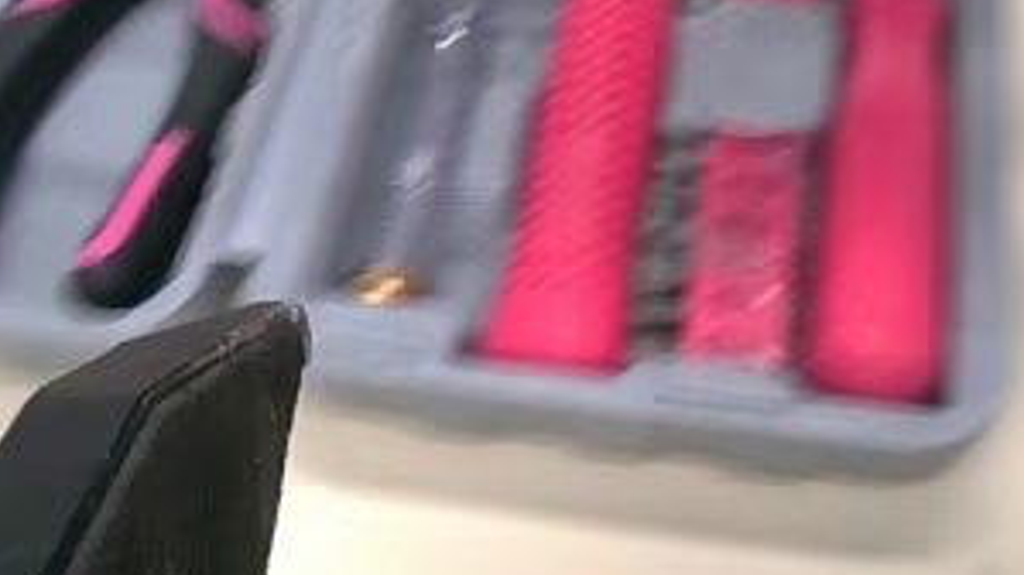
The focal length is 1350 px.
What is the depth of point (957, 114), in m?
0.244
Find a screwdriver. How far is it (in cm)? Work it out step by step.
Position in the image: (597, 118)
Endpoints: (552, 46), (667, 64)
Apparent size = sqrt((667 - 552)**2 + (64 - 46)**2) = 116 px
Real size ~ 2.1 cm
Distance from the camera = focal length * real size / apparent size = 1350 * 2.1 / 116 = 24.4 cm
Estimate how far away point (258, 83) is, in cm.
24.0
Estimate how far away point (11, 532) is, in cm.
6.4
